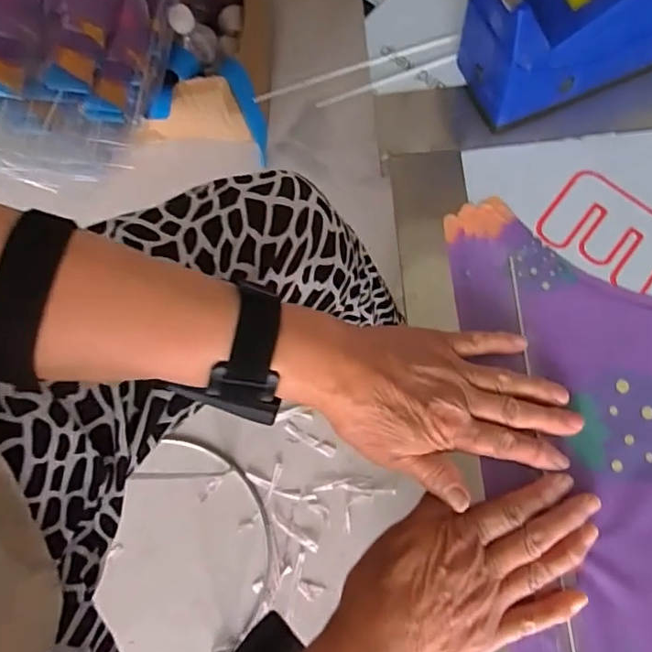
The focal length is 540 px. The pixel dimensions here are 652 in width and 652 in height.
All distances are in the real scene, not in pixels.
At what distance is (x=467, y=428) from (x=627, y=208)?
20.8 centimetres

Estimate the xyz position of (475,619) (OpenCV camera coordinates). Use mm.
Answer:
(87, 167, 293)

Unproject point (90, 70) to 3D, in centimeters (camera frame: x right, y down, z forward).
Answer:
(-26.6, -29.8, 68.5)

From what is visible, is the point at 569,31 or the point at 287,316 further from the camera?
the point at 569,31

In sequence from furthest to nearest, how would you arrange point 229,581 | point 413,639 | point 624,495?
point 229,581, point 624,495, point 413,639

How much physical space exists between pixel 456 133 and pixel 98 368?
0.987 ft

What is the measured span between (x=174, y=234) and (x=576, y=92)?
0.312 meters

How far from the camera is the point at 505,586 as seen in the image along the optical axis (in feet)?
0.988

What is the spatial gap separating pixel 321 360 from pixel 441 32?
12.01 inches

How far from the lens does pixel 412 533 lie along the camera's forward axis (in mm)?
309

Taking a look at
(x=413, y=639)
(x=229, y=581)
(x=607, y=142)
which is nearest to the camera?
(x=413, y=639)

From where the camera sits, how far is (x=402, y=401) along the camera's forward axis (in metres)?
0.312

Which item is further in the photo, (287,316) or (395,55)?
(395,55)

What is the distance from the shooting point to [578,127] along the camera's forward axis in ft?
1.278

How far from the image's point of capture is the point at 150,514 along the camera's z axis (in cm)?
81.9

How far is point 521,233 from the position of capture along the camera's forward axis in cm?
37.7

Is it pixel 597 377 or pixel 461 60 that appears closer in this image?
pixel 597 377

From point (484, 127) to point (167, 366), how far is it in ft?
0.961

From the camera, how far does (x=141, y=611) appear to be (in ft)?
2.582

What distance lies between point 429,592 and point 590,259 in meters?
0.248

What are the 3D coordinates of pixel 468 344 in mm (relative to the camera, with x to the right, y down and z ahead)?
(96, 13, 343)

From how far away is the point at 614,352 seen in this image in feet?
1.122

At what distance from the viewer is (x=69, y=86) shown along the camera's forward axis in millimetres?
666
